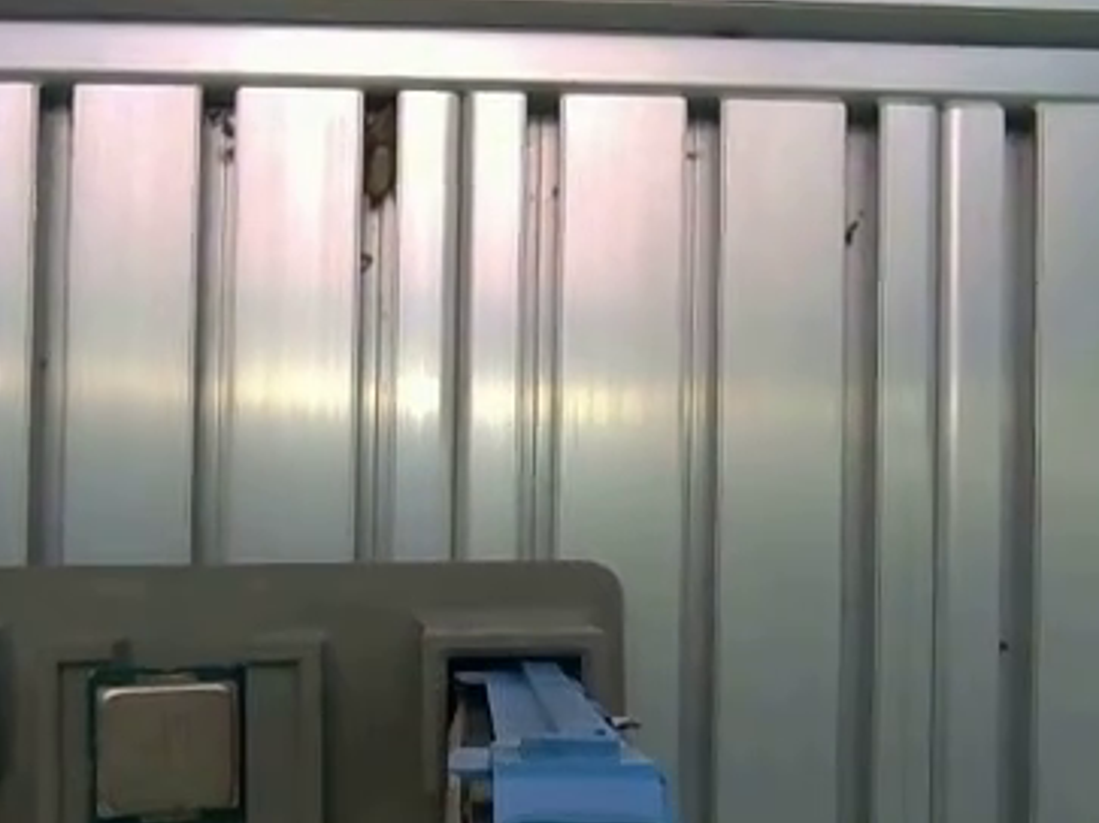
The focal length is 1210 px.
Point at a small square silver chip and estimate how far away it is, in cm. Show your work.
Pixel: (168, 745)
Edges: (95, 748), (240, 748)
Apparent size = 240 - 95 = 145 px
Real size: about 3.2 cm
Depth = focal length * real size / apparent size = 1210 * 3.2 / 145 = 26.7 cm
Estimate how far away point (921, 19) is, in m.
0.300
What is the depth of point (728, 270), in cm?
29.8
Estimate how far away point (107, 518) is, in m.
0.293
